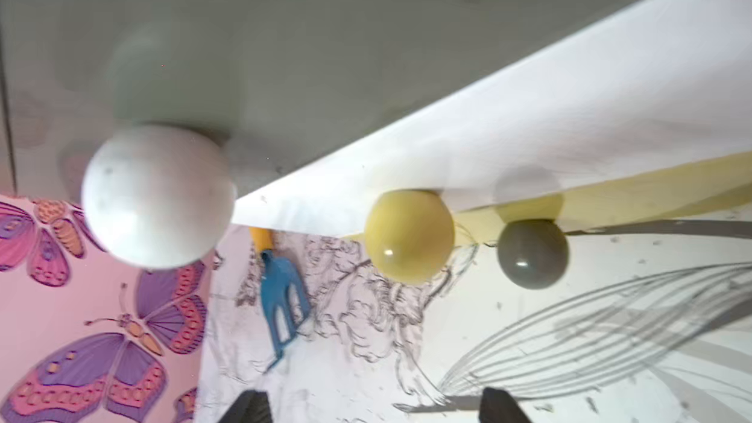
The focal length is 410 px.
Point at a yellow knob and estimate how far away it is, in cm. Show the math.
Pixel: (409, 234)
Edges: (363, 237), (454, 237)
Size in the image = 454 - 363 = 91 px
Real size ≈ 2.7 cm
Depth = focal length × real size / size in the image = 410 × 2.7 / 91 = 12.2 cm
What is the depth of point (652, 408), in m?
0.161
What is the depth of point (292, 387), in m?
0.368
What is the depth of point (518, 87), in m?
0.062
